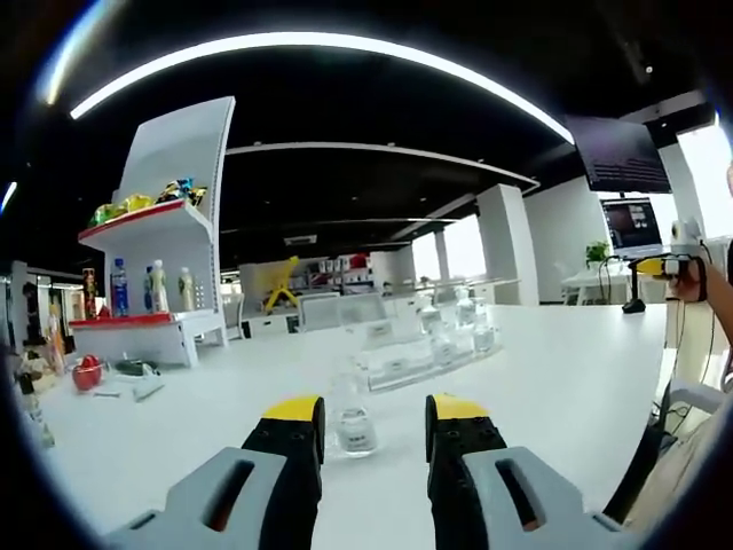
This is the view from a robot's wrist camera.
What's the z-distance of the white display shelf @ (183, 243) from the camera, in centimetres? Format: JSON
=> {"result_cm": 78.3}
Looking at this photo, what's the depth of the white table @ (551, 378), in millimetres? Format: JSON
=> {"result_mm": 291}
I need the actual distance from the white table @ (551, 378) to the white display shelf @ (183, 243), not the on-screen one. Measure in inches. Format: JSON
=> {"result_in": 48.9}
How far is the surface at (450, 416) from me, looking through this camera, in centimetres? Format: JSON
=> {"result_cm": 7.6}
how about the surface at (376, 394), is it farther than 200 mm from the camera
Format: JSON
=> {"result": true}
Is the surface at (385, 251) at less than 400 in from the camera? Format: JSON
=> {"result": true}
